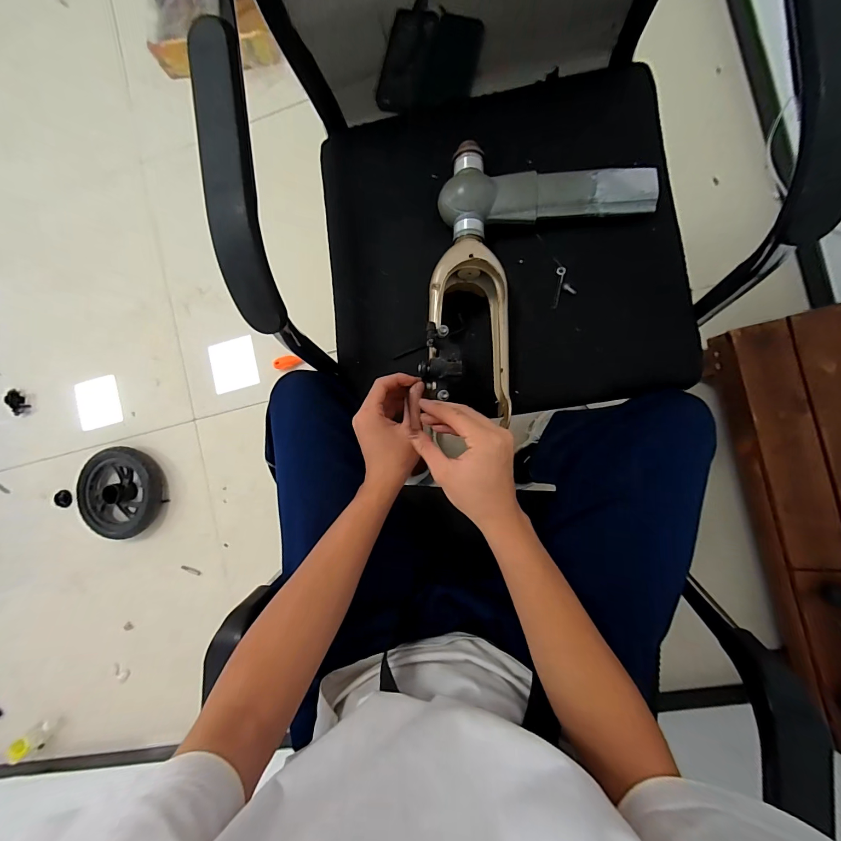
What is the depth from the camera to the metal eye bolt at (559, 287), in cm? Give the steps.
Edges: (562, 265), (553, 309)
Physical size parallel to the image plane ≈ 5.8 cm
Size in the image = √((562 - 553)² + (309 - 265)²) = 45 px
Focal length ≈ 360 px
Depth = focal length × physical size / size in the image = 360 × 5.8 / 45 = 46.4 cm
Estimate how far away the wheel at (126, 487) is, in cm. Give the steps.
Edges: (121, 446), (121, 540)
Physical size parallel to the image plane ≈ 28.1 cm
Size in the image = 540 - 446 = 94 px
Depth = focal length × physical size / size in the image = 360 × 28.1 / 94 = 107.6 cm
